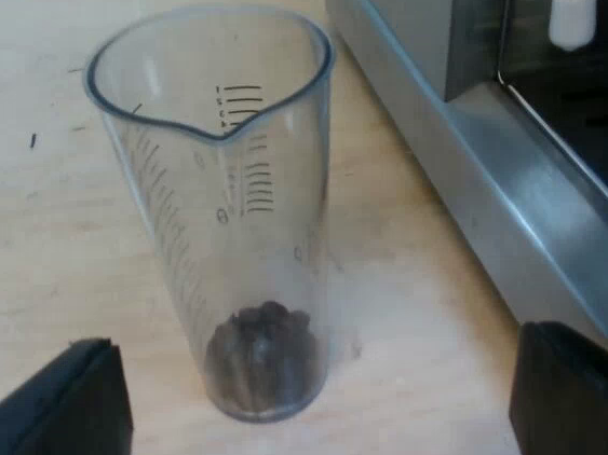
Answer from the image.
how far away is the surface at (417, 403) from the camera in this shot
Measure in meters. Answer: 0.203
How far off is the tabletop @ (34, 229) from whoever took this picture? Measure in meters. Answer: 0.273
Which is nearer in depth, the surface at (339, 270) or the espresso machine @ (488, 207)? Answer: espresso machine @ (488, 207)
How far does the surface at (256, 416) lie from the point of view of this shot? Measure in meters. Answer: 0.202
